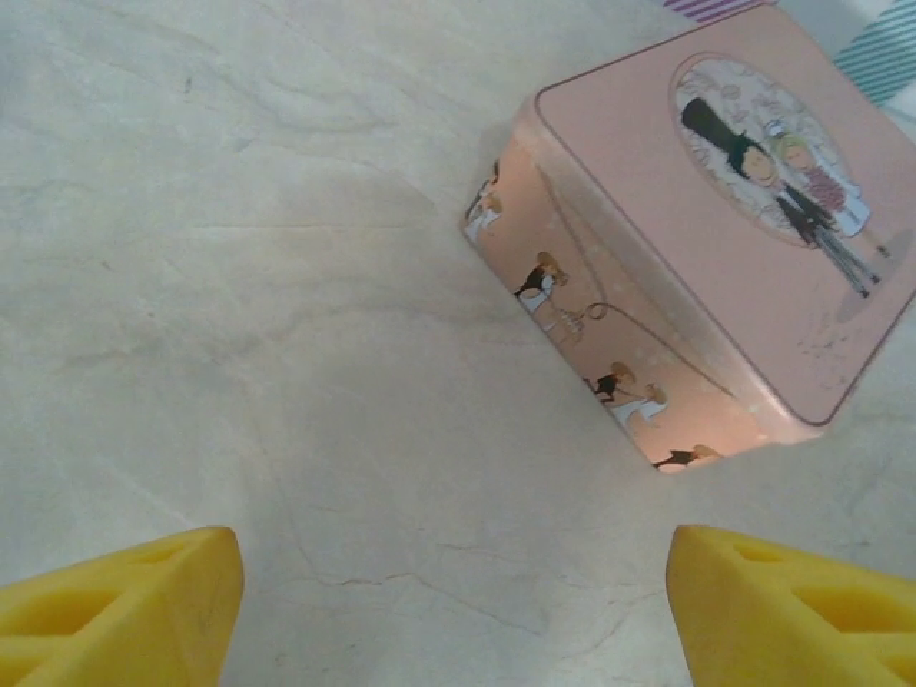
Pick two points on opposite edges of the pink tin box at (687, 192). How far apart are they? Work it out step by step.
Real size ≈ 17.2 cm
Edges: (587, 73), (852, 387)
Size in pixels = √((852 - 587)² + (387 - 73)²) = 411 px
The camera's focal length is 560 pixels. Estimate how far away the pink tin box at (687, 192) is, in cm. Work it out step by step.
Distance from the camera = focal length · real size / size in pixels = 560 · 17.2 / 411 = 23.4 cm
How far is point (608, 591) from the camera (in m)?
0.25
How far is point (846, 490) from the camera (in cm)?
31.9
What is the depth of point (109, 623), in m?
0.06
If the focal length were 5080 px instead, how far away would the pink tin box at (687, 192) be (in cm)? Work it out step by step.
Distance from the camera = focal length · real size / size in pixels = 5080 · 17.2 / 411 = 212.6 cm
